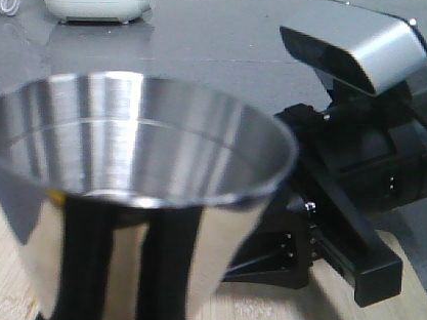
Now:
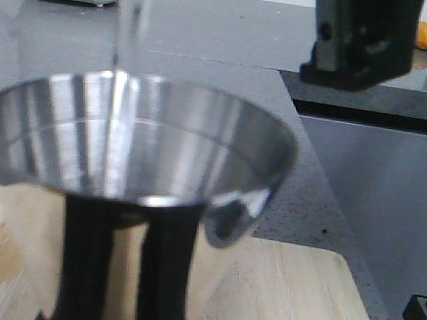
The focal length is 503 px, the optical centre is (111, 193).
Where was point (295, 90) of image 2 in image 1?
[327, 81]
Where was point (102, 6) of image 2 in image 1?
[128, 23]
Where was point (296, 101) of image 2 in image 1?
[330, 90]
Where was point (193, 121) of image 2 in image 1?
moved
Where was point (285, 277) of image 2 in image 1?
hidden
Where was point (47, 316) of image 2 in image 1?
on the gripper
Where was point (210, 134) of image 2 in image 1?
moved
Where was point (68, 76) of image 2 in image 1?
moved
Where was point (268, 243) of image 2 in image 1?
hidden
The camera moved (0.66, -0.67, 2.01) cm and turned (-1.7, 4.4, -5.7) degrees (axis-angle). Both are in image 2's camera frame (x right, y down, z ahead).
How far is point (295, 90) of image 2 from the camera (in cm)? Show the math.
In image 1: (327, 81)
Lens distortion: small
With the camera's turn undone = (327, 81) rotated by (1.7, -4.4, 5.7) degrees = (294, 89)
Disparity in x = 294 - 295 = -1 px, too small to triangulate
Estimated depth ≈ 73.1 cm
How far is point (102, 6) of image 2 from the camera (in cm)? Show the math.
In image 1: (128, 23)
Lens distortion: small
With the camera's turn undone = (128, 23) rotated by (1.7, -4.4, 5.7) degrees = (107, 7)
Disparity in x = 107 - 102 = 5 px, too small to triangulate
Estimated depth ≈ 94.8 cm
